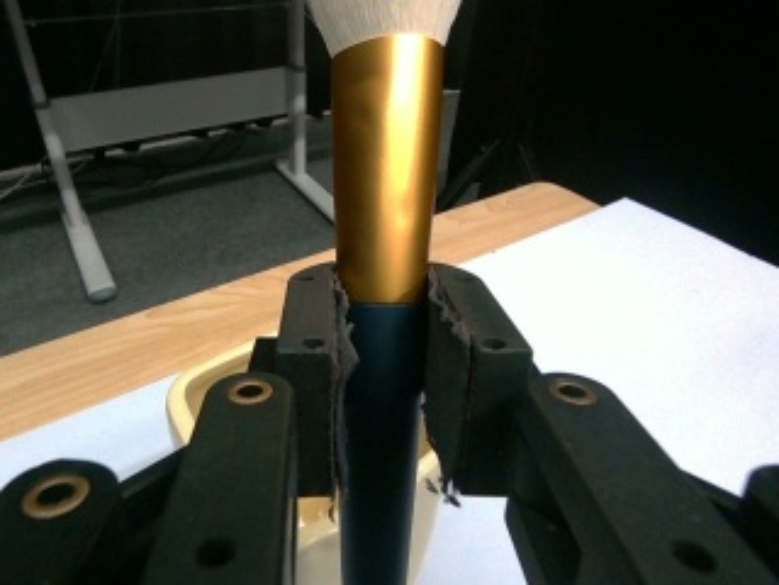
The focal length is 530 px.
So if the gold ferrule seen at (385, 71) were to go to where the makeup brush seen at (383, 35) is, what's that move in the camera's left/right, up/down and forward/back? Measure in m. -> left by 0.000, up by 0.006 and forward by 0.001
Is the gold ferrule under 0.03 m across? -> yes
